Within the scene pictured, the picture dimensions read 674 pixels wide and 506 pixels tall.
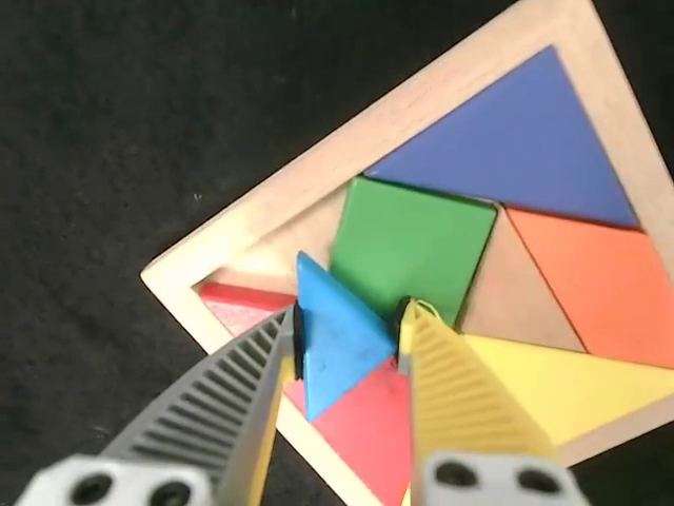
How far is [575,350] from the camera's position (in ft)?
0.426

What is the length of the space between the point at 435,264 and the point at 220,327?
2.31 inches

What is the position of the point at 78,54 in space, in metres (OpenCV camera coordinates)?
(-0.056, -0.044, 0.109)

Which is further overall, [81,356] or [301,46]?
[81,356]

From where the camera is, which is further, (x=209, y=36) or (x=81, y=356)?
(x=81, y=356)

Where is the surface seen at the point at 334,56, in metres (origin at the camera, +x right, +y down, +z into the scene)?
(0.002, -0.042, 0.107)

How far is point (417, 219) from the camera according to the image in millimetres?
117

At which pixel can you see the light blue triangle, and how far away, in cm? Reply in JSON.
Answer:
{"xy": [335, 342], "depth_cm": 11.9}

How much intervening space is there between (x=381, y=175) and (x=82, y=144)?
73 mm

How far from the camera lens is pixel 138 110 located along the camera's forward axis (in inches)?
4.44

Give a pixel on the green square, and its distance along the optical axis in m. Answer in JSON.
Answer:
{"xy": [416, 248], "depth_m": 0.120}

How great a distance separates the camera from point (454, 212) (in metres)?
0.116

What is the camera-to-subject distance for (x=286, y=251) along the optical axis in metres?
0.123

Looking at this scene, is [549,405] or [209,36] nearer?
[209,36]

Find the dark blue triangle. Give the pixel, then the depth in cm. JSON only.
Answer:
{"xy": [516, 138], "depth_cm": 10.8}

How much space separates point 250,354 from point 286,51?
68 millimetres

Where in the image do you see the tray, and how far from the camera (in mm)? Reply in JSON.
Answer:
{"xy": [264, 216], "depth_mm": 118}

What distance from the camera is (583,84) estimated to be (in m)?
0.104

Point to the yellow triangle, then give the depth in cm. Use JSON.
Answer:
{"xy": [537, 385], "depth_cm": 13.5}

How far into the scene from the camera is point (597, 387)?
0.439ft

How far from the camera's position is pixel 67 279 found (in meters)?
0.130

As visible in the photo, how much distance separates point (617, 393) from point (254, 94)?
0.126m
